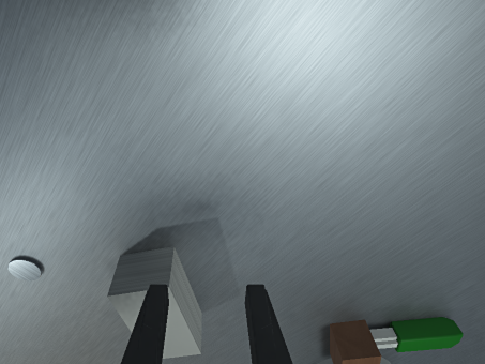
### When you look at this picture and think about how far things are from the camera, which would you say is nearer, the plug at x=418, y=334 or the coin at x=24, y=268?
coin

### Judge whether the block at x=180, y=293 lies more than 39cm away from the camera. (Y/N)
N

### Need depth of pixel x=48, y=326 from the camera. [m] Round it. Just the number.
0.20

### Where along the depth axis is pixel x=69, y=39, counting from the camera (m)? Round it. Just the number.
0.10

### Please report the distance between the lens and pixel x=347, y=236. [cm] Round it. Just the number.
17

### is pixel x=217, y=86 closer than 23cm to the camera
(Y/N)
Y

